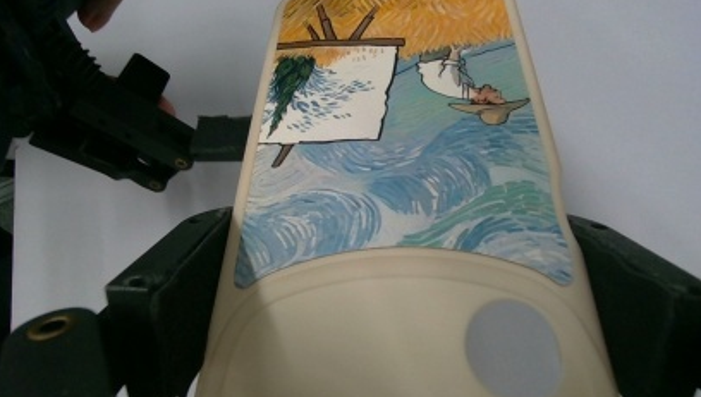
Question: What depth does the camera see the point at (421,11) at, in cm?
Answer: 10.1 centimeters

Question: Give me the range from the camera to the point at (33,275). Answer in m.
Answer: 0.231 meters

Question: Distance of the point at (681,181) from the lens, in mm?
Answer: 180 millimeters

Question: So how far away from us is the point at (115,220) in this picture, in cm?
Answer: 23.7 centimeters

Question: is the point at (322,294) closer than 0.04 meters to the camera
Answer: nope

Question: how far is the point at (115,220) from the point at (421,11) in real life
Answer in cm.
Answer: 22.7 centimeters

